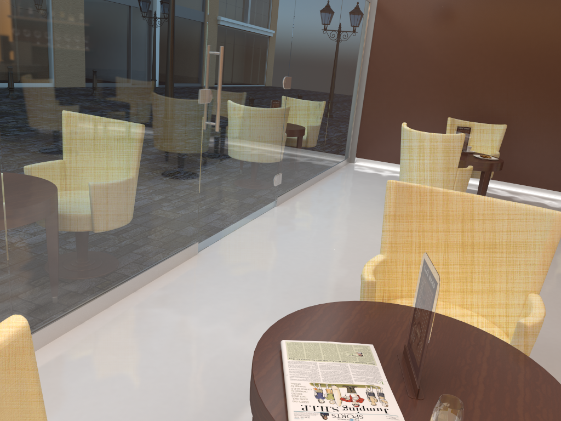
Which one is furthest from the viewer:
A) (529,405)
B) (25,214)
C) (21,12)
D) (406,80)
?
(406,80)

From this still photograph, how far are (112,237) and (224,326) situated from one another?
82 cm

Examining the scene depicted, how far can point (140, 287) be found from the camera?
3.14 meters

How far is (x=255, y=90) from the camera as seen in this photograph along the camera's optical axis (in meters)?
4.20

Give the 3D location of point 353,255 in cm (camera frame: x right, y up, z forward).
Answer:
(61, -38, 408)

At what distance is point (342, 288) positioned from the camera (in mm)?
3431

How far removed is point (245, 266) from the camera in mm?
3637

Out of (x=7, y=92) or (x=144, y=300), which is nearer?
(x=7, y=92)

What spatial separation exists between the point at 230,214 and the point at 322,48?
260cm

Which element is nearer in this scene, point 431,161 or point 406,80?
point 431,161

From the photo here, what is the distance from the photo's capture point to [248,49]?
3.95m

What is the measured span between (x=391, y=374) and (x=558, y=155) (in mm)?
6809

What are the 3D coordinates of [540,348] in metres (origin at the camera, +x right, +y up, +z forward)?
(1.55, -0.82, 2.89)

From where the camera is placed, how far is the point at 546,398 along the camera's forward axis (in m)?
1.30

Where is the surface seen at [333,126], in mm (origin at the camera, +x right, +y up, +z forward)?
(742, 1180, 6816)

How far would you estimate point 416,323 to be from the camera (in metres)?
1.34

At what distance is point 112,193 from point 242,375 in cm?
123

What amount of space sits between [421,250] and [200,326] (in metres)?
1.30

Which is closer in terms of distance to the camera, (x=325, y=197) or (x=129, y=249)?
(x=129, y=249)

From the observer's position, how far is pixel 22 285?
2260 millimetres

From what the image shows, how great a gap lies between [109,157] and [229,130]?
1413mm

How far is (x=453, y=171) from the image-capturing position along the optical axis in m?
4.68

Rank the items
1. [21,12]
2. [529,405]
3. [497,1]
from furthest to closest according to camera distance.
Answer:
[497,1]
[21,12]
[529,405]
